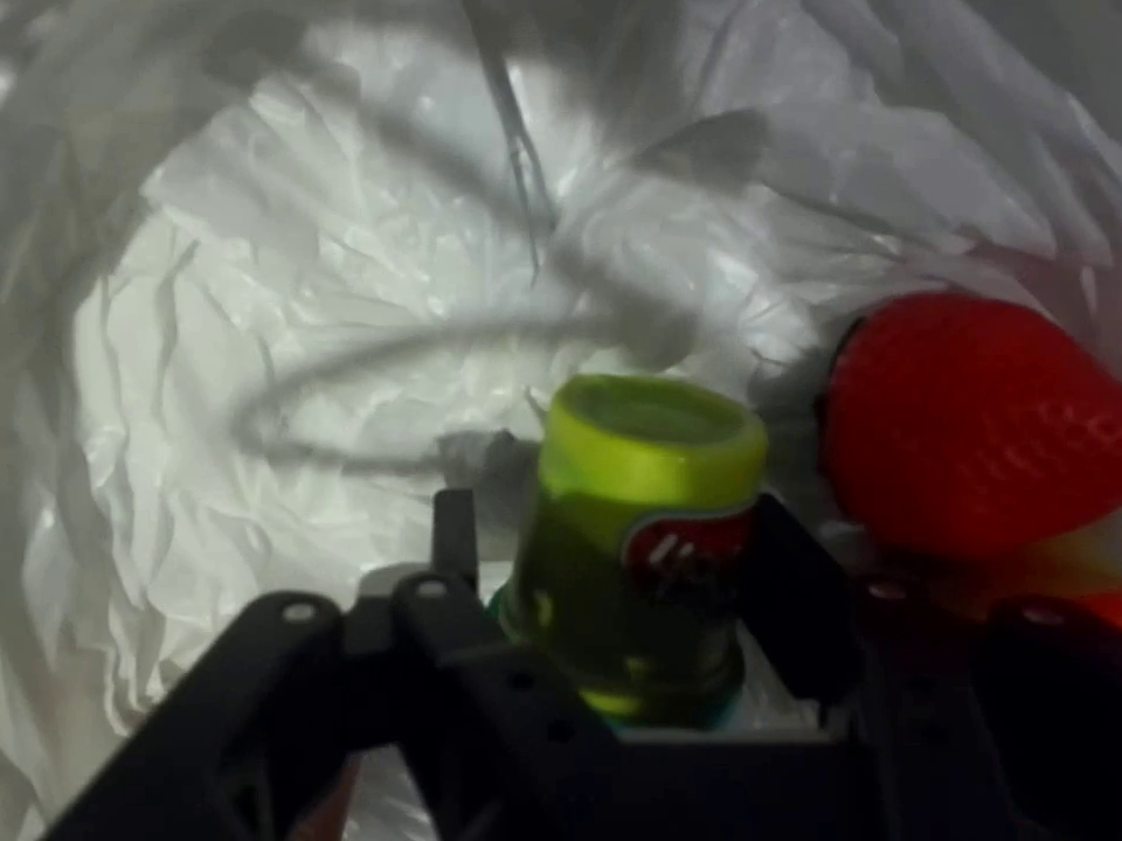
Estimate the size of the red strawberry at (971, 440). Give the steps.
Real size ≈ 4.3 cm
Edges: (879, 545), (1065, 333)
Size in pixels = √((1065 - 879)² + (545 - 333)²) = 282 px
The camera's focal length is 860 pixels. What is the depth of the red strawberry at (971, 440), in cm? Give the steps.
Distance from the camera = focal length · real size / size in pixels = 860 · 4.3 / 282 = 13.1 cm
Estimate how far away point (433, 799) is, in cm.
11.1
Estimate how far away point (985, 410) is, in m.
0.13
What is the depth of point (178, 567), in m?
0.20
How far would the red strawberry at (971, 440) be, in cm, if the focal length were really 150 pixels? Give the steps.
Distance from the camera = focal length · real size / size in pixels = 150 · 4.3 / 282 = 2.3 cm
